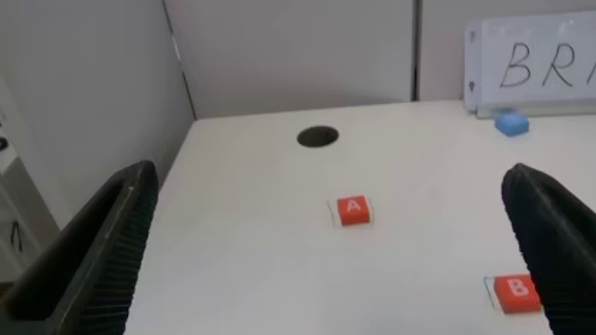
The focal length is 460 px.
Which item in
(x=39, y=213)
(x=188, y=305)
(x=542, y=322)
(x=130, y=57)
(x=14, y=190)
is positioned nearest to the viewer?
(x=542, y=322)

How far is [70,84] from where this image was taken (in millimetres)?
495

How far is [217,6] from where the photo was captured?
67.6 cm

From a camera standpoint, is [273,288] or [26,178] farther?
[26,178]

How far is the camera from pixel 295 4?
652mm

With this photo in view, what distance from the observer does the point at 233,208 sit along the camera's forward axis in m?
0.540

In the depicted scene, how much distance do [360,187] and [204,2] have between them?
361 millimetres

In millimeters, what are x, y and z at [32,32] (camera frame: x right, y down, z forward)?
(-255, -130, 442)

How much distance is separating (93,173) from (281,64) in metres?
0.320

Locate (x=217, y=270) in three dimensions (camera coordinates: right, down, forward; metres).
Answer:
(-0.081, 0.104, 0.458)

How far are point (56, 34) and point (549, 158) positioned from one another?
0.562 metres

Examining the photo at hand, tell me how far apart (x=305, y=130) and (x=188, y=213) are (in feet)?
0.708

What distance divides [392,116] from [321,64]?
0.130 m

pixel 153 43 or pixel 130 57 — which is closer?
pixel 130 57

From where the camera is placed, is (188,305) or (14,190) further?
(14,190)

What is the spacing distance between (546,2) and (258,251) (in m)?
0.490

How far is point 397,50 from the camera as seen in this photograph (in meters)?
0.662

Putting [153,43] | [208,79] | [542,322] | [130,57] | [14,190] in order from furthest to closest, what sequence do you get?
[14,190]
[208,79]
[153,43]
[130,57]
[542,322]

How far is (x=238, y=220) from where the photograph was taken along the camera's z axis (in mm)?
520

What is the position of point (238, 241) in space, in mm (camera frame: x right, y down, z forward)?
(-64, 80, 490)

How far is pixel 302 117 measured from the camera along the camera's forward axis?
2.304ft

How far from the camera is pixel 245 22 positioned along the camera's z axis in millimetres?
682

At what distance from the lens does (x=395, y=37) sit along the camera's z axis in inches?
25.70
